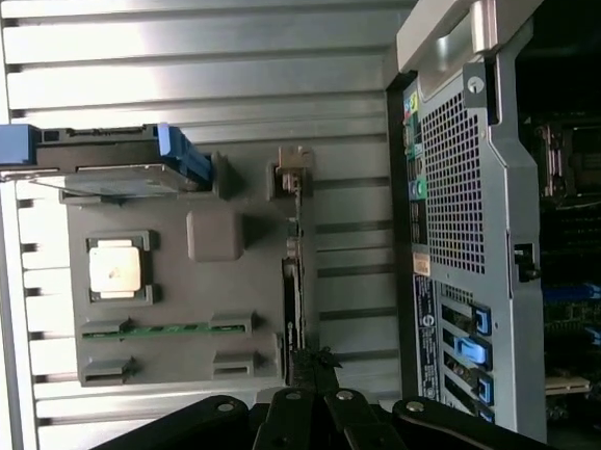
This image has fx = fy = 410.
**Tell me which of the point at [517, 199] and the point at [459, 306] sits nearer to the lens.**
The point at [517, 199].

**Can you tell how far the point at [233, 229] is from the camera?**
About 0.225 metres.

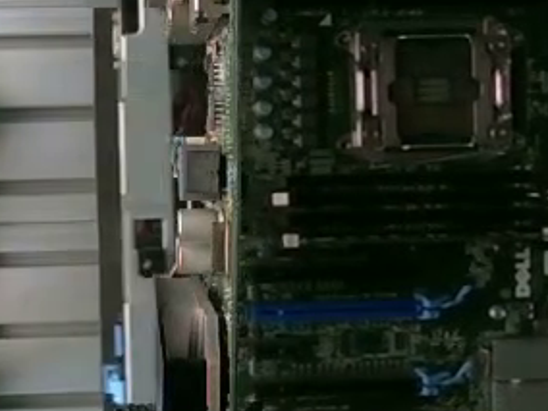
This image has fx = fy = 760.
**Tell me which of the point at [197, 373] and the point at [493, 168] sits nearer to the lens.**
The point at [197, 373].

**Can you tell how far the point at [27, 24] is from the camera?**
About 0.405 metres.

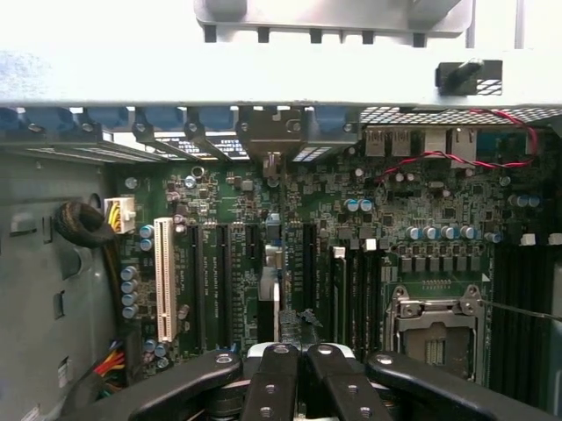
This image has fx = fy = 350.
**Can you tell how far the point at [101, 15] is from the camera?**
About 0.251 metres.

